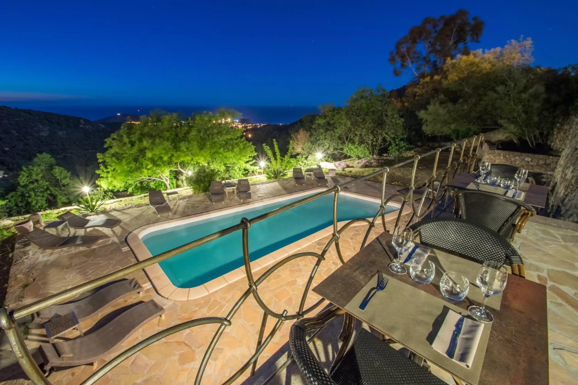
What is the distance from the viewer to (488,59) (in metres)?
12.4

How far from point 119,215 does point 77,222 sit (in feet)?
4.26

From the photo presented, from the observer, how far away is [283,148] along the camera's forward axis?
124 ft

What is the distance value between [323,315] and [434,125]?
14812 millimetres

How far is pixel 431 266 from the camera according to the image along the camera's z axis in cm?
153

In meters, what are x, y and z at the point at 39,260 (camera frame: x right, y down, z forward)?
(-5.18, 1.42, 5.16)

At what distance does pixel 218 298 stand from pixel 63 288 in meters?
2.89

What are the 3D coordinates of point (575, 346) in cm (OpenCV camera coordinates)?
(252, 136, 219)

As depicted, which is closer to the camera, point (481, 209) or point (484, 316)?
point (484, 316)

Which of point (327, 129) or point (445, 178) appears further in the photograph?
point (327, 129)

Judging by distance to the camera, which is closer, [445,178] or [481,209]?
[481,209]

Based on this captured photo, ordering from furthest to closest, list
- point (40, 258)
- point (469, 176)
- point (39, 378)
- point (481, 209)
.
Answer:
point (40, 258) → point (469, 176) → point (481, 209) → point (39, 378)

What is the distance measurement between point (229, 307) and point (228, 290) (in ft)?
1.14

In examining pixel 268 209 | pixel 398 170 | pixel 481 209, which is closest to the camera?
pixel 481 209

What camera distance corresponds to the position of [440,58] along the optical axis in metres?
20.7

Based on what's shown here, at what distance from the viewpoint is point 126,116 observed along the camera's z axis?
15.0 meters

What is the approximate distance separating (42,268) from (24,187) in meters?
17.1

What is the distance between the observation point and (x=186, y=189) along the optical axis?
11234mm

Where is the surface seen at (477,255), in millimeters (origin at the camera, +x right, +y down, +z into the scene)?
(1512, 509, 1997)

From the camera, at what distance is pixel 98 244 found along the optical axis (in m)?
5.78

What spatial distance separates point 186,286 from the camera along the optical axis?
5.14 meters

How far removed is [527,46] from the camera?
11.7 meters

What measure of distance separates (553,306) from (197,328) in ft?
13.0
